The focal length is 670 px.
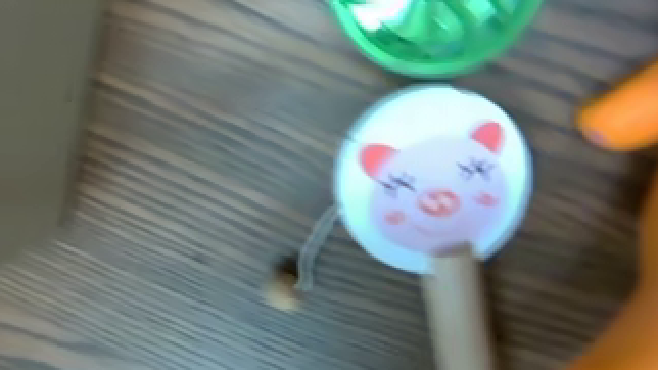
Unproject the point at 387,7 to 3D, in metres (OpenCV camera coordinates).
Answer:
(0.013, -0.043, 0.167)

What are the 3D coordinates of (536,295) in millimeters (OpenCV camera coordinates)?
(57, 31, 199)

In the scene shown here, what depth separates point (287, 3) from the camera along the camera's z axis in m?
0.192

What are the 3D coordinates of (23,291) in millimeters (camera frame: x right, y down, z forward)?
(-109, 38, 221)

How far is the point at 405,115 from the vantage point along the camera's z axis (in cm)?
17.5

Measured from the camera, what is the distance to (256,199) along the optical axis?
8.03 inches

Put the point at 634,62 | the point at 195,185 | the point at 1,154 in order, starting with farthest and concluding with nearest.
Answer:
1. the point at 195,185
2. the point at 634,62
3. the point at 1,154

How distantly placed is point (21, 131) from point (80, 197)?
4.8cm

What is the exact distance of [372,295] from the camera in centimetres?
20.5

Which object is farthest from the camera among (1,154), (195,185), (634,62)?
(195,185)

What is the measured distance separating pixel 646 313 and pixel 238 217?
0.357 ft

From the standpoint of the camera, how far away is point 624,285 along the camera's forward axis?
0.196 meters

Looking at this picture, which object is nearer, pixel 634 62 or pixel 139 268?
pixel 634 62

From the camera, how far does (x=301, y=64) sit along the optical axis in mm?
195

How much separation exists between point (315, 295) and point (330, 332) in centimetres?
1.3

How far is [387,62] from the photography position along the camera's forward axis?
169 millimetres

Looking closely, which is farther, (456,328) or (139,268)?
(139,268)

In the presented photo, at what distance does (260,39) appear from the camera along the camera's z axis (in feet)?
0.638

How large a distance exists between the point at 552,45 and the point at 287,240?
8.9 cm

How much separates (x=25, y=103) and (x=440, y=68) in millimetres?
106

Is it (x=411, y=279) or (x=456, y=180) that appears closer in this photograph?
(x=456, y=180)

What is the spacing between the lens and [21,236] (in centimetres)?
18.4

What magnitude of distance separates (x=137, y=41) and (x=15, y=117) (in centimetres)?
5.1
